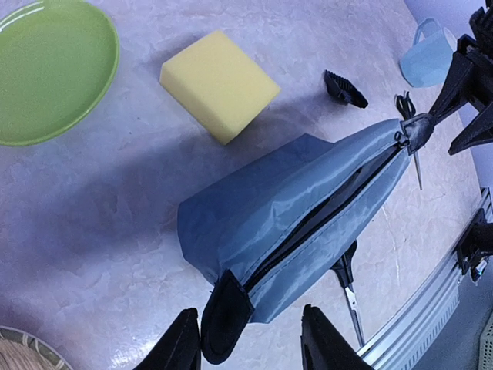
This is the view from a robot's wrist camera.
Query: Would turning the camera left swing it toward or away from the scissors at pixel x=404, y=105? Return JSON.
Result: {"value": "away from"}
Query: To move the scissors farther from the frame's centre, would a right or left pan of the camera help? Return JSON.
Result: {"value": "left"}
